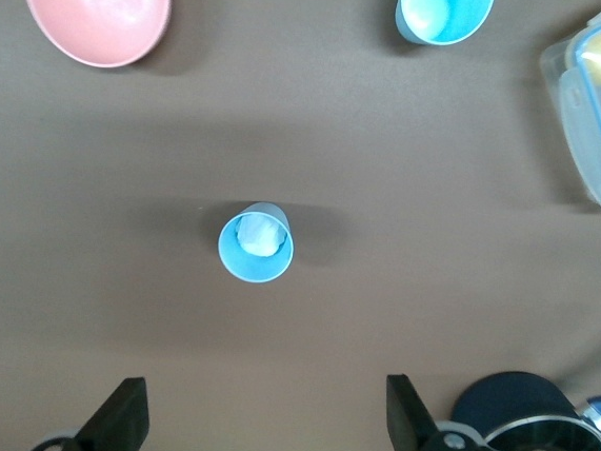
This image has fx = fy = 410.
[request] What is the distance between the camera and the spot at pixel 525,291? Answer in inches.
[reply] Approximately 19.8 in
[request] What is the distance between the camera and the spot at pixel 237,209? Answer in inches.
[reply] Approximately 19.0 in
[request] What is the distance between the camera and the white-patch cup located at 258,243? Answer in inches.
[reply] Approximately 18.4 in
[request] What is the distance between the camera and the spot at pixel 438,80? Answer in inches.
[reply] Approximately 16.9 in
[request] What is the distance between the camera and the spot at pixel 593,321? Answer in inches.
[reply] Approximately 20.1 in
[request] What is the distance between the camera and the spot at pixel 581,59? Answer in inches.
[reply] Approximately 14.1 in
